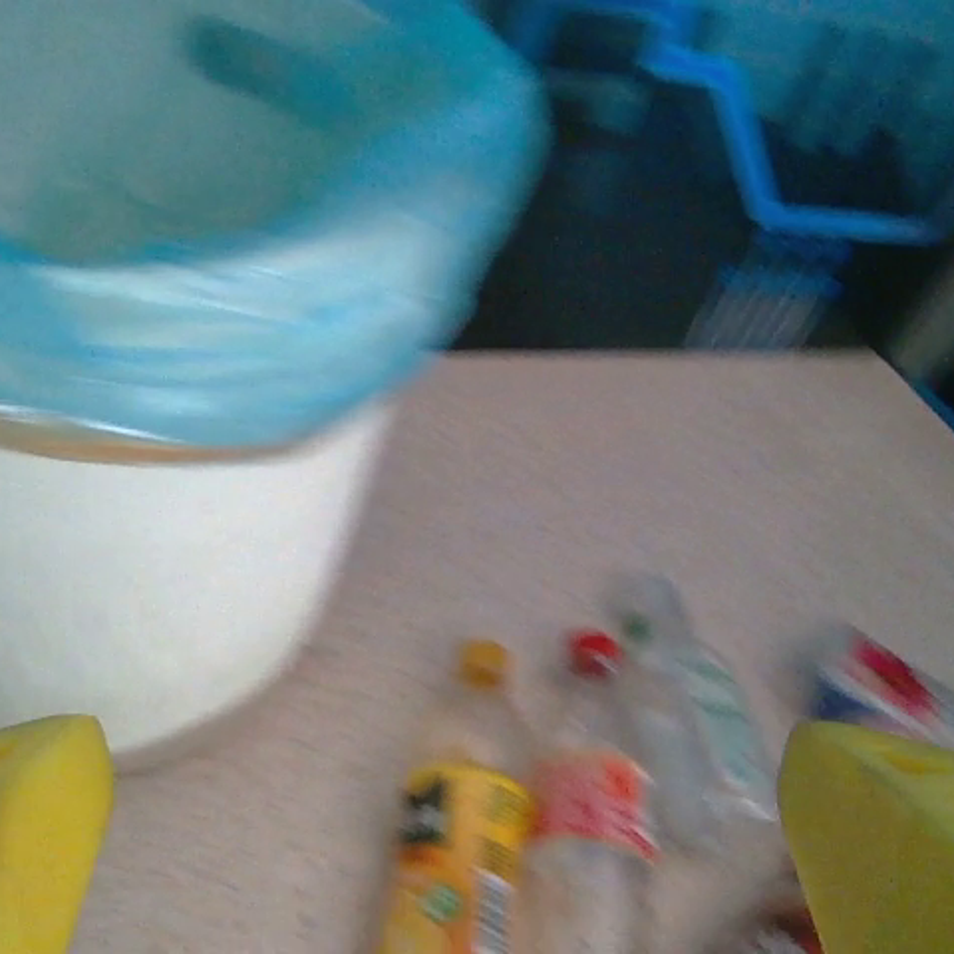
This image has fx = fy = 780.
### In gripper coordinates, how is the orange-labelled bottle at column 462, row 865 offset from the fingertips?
Right: 0.9 centimeters; down: 22.4 centimeters; forward: 15.0 centimeters.

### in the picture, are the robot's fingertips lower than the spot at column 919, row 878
No.

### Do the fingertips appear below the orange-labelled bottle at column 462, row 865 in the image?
No.

